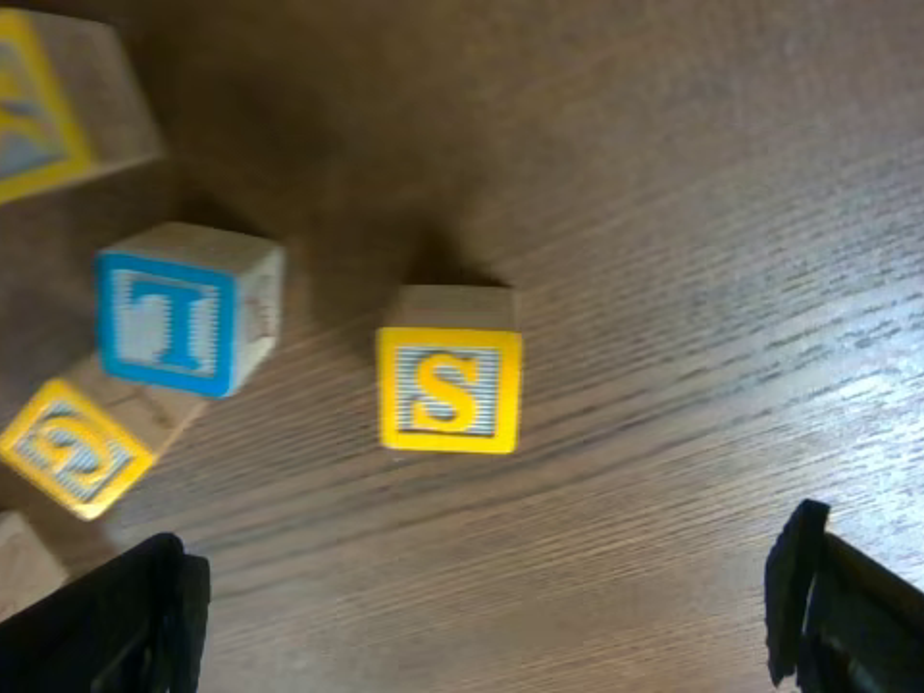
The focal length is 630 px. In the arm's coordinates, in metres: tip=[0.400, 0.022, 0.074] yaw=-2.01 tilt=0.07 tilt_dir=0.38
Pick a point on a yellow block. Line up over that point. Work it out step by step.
Yellow block: pixel (449, 368)
Spot straight below the gripper: (466, 411)
Offset right in the picture: about -0.004 m
Offset up in the picture: about 0.010 m
Picture right, in the arm's axes = (cos(yaw), sin(yaw)) = (cos(-2.01), sin(-2.01)) = (-0.425, -0.905)
Picture up, in the arm's axes = (-sin(yaw), cos(yaw)) = (0.905, -0.425)
Move = offset right * picture right + offset up * picture up = -0.004 * (-0.425, -0.905) + 0.010 * (0.905, -0.425) = (0.011, -0.001) m
Target = tip + move = (0.400, 0.022) + (0.011, -0.001) = (0.411, 0.021) m
Length of the move = sqrt(0.011^2 + (-0.001)^2) = 0.011 m
Lined up before the move (within 0.02 m)? 0.011 < 0.02, so yes
